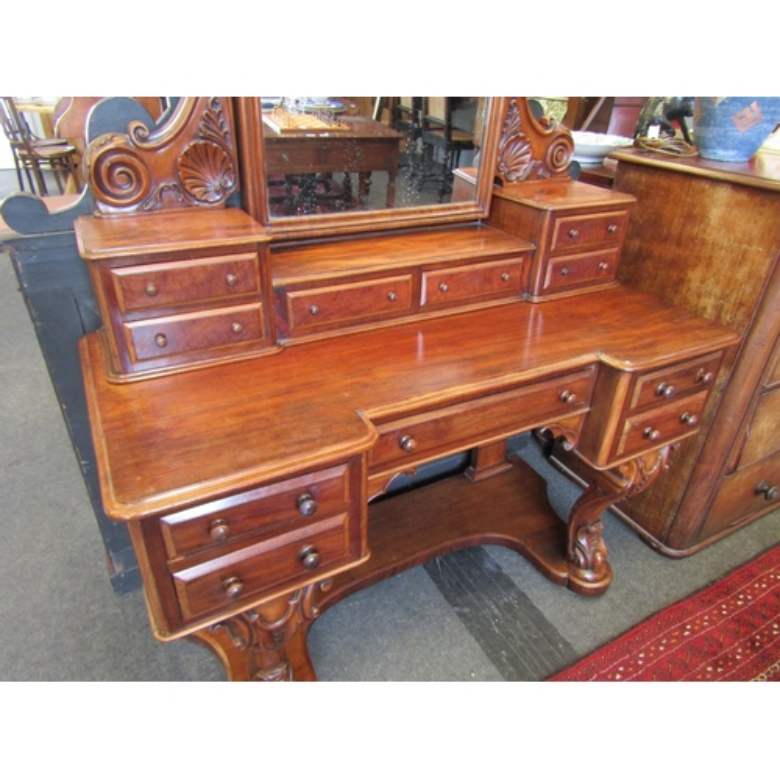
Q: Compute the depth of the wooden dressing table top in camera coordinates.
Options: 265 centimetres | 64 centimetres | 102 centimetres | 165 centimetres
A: 165 centimetres
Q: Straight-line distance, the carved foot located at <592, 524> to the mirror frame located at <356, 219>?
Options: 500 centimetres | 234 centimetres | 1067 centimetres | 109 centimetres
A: 109 centimetres
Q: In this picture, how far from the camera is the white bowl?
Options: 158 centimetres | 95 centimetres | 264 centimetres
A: 264 centimetres
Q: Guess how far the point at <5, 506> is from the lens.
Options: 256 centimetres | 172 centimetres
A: 256 centimetres
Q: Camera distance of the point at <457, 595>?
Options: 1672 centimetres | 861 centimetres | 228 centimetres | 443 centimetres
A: 228 centimetres
